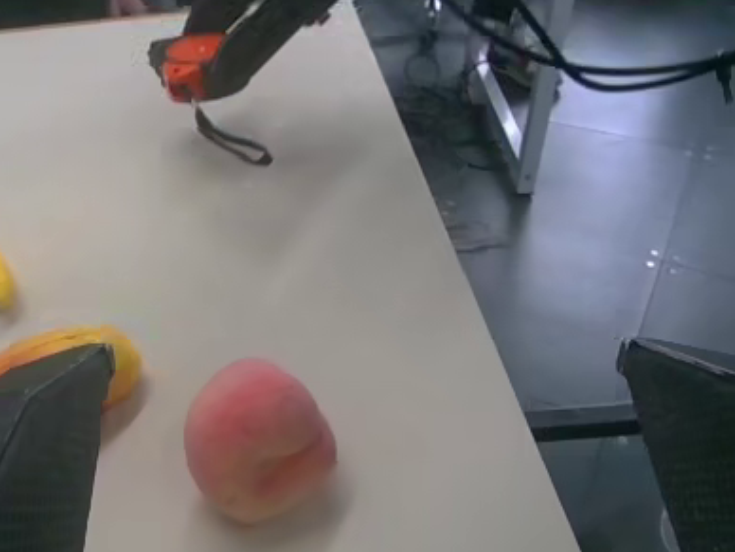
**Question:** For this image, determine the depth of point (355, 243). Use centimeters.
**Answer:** About 42.7 cm

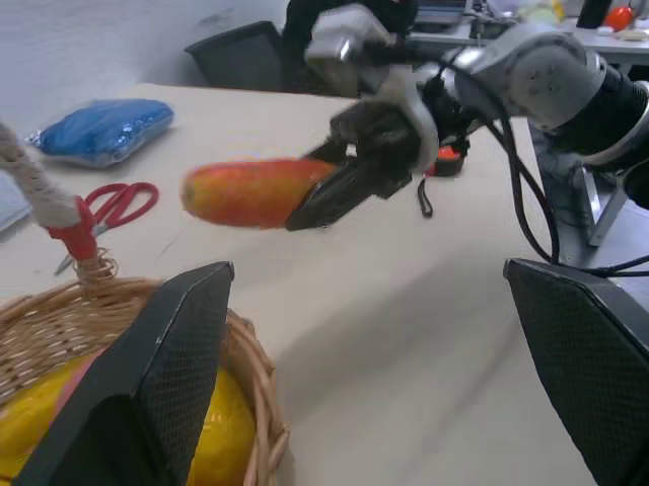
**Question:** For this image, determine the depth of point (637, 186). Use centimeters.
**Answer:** About 30.1 cm

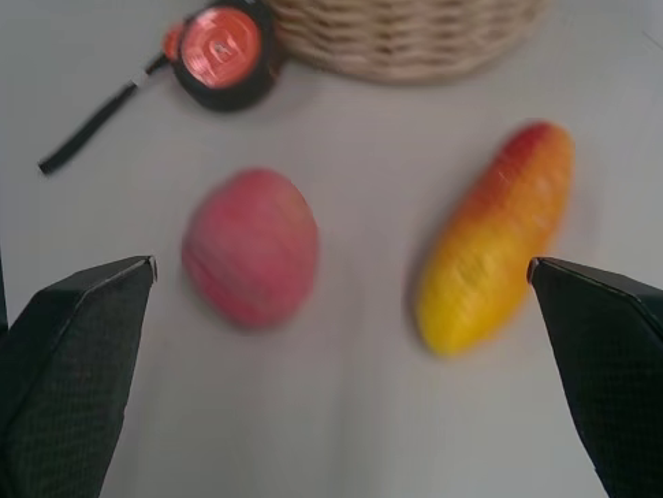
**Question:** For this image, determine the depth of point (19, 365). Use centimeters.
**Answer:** About 6.1 cm

